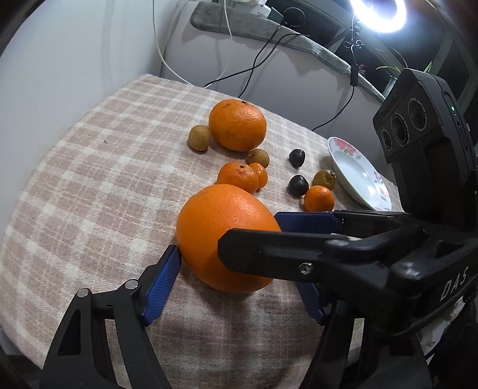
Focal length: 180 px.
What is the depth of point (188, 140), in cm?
19.6
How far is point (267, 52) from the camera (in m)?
0.351
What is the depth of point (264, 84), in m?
0.427
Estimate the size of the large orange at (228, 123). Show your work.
Real size ≈ 6.9 cm
Opposite edges: (208, 119), (266, 131)
Size in the image = √((266 - 208)² + (131 - 119)²) = 59 px
